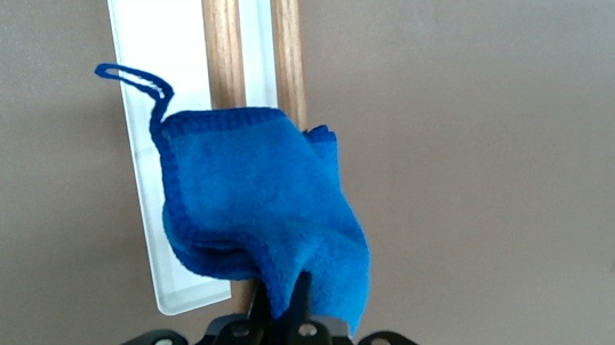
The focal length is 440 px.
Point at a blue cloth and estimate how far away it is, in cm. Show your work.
Position in the image: (256, 208)
Opposite edges: (206, 274), (253, 107)
Size in pixels = √((253 - 206)² + (274 - 107)²) = 173 px
Actual size ≈ 6.6 cm
Distance from the camera = focal length × actual size / size in pixels = 440 × 6.6 / 173 = 16.8 cm
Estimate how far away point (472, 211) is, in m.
0.45
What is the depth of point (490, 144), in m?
0.45
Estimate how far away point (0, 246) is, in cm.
27.0
